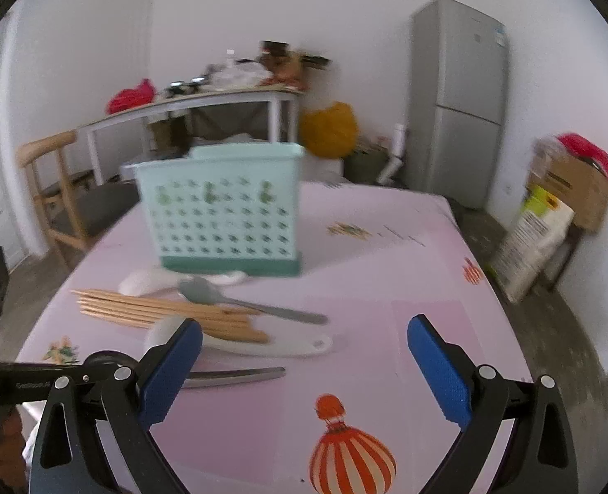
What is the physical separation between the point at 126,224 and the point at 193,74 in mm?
2133

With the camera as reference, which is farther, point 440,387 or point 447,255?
point 447,255

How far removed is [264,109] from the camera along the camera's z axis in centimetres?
169.0

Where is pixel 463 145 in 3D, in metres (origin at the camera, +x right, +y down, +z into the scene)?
(1.114, -0.712, 1.420)

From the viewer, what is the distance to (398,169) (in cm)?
203.7

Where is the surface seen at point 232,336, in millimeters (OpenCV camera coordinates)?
(-67, 84, 220)

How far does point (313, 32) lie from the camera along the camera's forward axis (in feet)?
5.00

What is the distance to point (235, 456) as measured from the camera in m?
0.13

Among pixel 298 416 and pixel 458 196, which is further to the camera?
pixel 458 196

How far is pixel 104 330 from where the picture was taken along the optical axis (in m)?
0.20

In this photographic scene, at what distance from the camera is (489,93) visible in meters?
1.18

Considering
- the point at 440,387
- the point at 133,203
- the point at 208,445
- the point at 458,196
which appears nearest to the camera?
the point at 440,387

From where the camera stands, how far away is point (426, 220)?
431 mm

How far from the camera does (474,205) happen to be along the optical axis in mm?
1657

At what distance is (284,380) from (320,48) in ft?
7.34

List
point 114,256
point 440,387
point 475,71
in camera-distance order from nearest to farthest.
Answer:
1. point 440,387
2. point 114,256
3. point 475,71

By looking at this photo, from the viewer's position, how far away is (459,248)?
0.35 metres

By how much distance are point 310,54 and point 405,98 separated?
87.2 centimetres

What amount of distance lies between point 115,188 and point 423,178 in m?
1.82

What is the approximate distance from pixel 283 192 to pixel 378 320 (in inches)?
6.28

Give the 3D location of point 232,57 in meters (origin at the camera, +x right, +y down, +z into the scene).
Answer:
(-0.417, -1.115, 1.151)

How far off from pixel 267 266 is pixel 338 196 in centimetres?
27.3

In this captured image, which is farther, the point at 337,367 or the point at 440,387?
the point at 337,367
